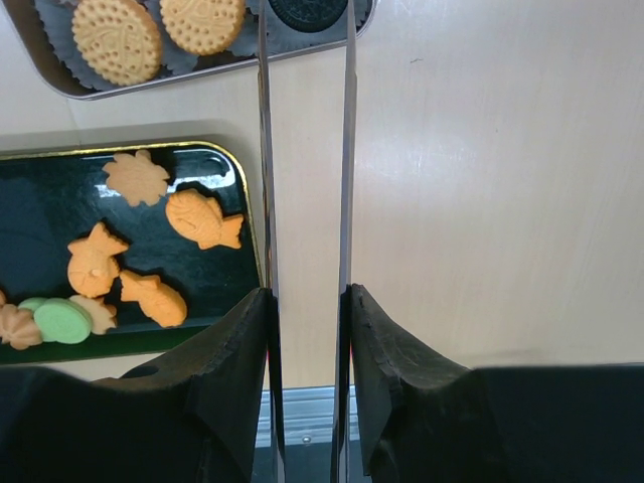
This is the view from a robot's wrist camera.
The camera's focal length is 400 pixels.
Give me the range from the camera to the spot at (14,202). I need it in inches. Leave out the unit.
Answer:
11.4
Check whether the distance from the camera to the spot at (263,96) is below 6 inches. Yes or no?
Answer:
no
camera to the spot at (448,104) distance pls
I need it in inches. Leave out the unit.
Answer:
11.3
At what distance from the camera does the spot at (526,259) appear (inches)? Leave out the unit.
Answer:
14.1
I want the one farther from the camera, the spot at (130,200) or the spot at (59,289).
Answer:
spot at (59,289)
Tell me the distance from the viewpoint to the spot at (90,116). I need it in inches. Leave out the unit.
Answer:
10.6
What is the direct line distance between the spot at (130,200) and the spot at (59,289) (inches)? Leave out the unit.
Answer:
4.5
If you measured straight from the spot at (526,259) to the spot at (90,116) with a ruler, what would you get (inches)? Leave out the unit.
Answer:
14.6
